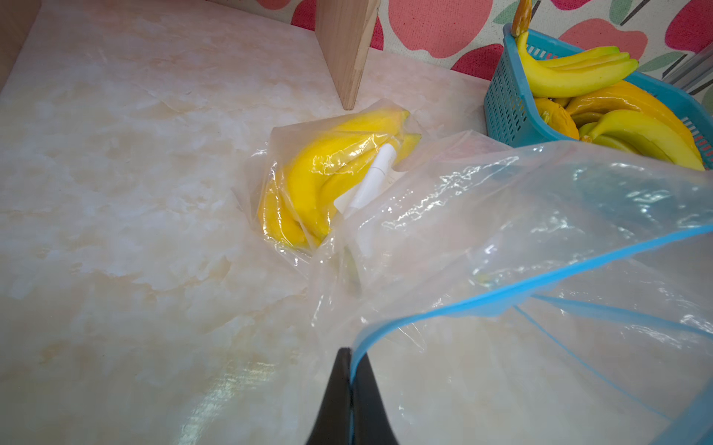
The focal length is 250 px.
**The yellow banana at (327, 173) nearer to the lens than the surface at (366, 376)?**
no

